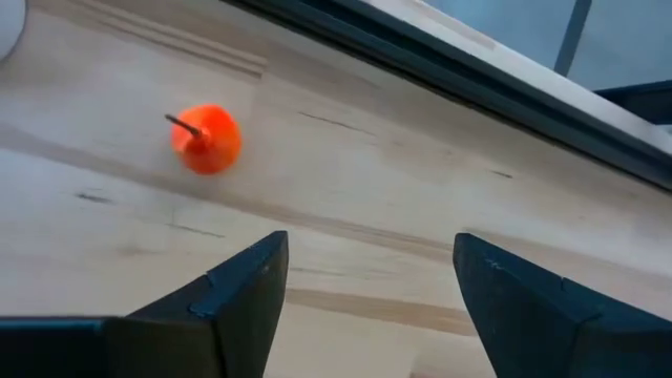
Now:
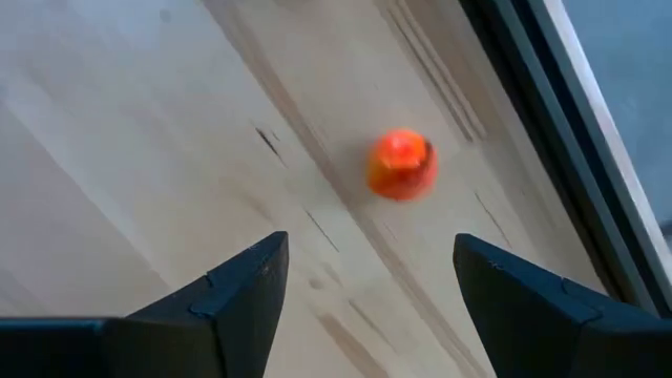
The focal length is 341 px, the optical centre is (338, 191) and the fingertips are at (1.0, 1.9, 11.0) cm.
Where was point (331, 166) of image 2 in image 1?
[157, 177]
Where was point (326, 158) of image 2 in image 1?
[147, 174]
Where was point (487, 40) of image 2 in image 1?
out of view
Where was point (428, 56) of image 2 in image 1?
[165, 34]
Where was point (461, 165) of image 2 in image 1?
[267, 100]
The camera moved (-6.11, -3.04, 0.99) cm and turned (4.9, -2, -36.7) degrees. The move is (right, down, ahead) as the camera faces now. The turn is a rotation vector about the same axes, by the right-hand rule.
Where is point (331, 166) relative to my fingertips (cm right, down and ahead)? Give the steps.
In image 1: (157, 177)
Lens distortion: small
With the camera's turn undone = (157, 177) rotated by (-4.9, 2, 36.7) degrees = (207, 105)
Parallax in x = 207 − 331 = -124 px
Pixels from centre = 207 − 338 = -131 px
Depth = (focal length × move right − pixels from centre × move ahead) ÷ parallax = (341 × (-6.11) − (-131) × 0.99) ÷ (-124) = (-2083.51 − (-129.69)) ÷ (-124) = -1953.82 ÷ (-124) = 15.8 cm
Right of the camera = (x − centre x) × depth ÷ focal length = (331 − 338) × 15.8 ÷ 341 = -0.3 cm
Down from the camera = (y − centre y) × depth ÷ focal length = (166 − 191) × 15.8 ÷ 341 = -1.2 cm
From the fingertips = (right, down, depth) − fingertips = (-0.3, -1.2, 15.8) − (1.0, 1.9, 11.0) = (-1.3, -3.1, 4.8) cm
Would the fingertips close on that exact spot? no
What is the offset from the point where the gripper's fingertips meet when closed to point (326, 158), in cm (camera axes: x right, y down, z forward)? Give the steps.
In image 1: (147, 174)
Lens distortion: small
With the camera's turn undone = (147, 174) rotated by (-4.9, 2, 36.7) degrees = (202, 98)
Parallax in x = 202 − 326 = -124 px
Pixels from centre = 202 − 338 = -136 px
Depth = (focal length × move right − pixels from centre × move ahead) ÷ parallax = (341 × (-6.11) − (-136) × 0.99) ÷ (-124) = (-2083.51 − (-134.64)) ÷ (-124) = -1948.87 ÷ (-124) = 15.7 cm
Right of the camera = (x − centre x) × depth ÷ focal length = (326 − 338) × 15.7 ÷ 341 = -0.6 cm
Down from the camera = (y − centre y) × depth ÷ focal length = (158 − 191) × 15.7 ÷ 341 = -1.5 cm
From the fingertips = (right, down, depth) − fingertips = (-0.6, -1.5, 15.7) − (1.0, 1.9, 11.0) = (-1.6, -3.4, 4.7) cm
Would the fingertips close on that exact spot? no
